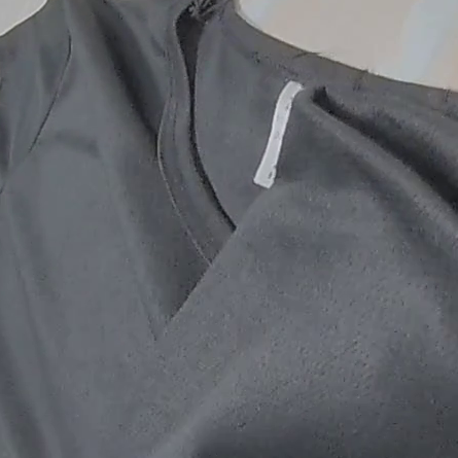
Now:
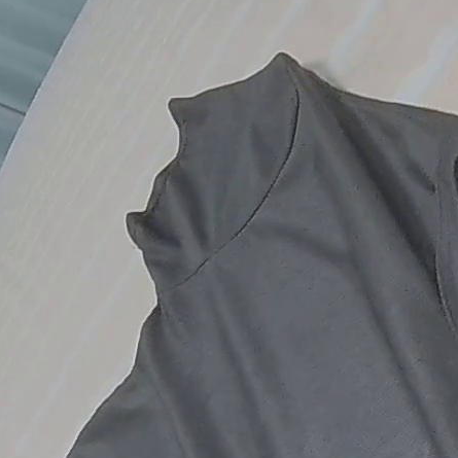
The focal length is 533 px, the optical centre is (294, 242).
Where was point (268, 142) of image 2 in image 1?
[52, 57]
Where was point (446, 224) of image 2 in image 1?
[172, 86]
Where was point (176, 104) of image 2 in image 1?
out of view
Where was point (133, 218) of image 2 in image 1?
out of view
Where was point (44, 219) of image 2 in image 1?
out of view
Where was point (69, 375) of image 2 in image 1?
out of view
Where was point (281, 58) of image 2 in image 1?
out of view
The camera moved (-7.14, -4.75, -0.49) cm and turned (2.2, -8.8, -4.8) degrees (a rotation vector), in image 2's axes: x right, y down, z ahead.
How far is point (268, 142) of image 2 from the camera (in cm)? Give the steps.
Same point in image 1: (52, 57)
Lens distortion: too large to triangulate
Depth by eye: about 31.5 cm
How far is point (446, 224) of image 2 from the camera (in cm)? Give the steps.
Same point in image 1: (172, 86)
Lens distortion: too large to triangulate
Depth by eye: about 20.9 cm
